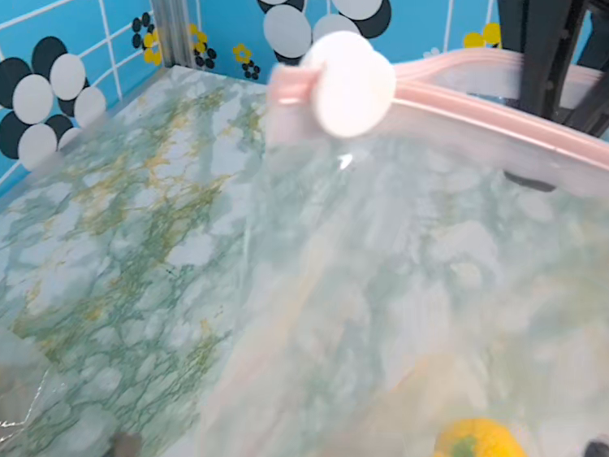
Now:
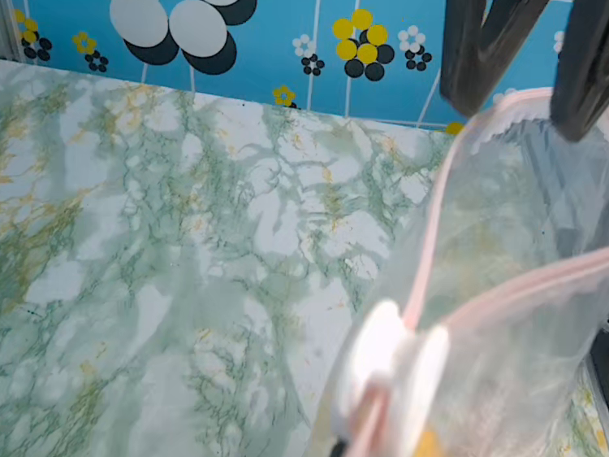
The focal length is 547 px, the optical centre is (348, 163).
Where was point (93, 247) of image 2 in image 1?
[225, 224]
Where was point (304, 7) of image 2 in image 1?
[436, 21]
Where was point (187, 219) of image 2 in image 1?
[306, 210]
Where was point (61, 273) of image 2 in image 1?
[196, 243]
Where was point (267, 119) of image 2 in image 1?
hidden
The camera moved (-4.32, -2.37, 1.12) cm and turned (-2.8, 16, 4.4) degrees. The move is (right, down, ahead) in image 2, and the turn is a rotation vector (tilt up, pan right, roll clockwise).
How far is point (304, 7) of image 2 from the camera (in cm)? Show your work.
Match in image 1: (436, 21)
Lens distortion: small, but non-square pixels can throw off triangulation
Depth ≈ 72.7 cm
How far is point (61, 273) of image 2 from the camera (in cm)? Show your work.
Match in image 1: (196, 243)
Lens distortion: small, but non-square pixels can throw off triangulation
Depth ≈ 49.5 cm
